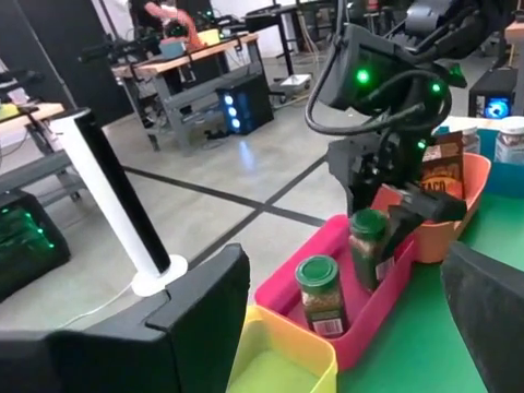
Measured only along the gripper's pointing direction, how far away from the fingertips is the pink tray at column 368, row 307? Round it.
It's 21 cm.
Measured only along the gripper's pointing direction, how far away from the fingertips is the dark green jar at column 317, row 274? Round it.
It's 22 cm.
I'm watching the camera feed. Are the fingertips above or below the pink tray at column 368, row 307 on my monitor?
The fingertips appear above the pink tray at column 368, row 307 in the photo.
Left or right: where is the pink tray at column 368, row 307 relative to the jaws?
Easy: right.
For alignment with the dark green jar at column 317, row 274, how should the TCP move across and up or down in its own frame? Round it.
Move the gripper 1 cm to the left and 14 cm down.
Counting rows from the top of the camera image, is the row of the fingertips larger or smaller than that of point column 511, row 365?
The row number is smaller for the fingertips.
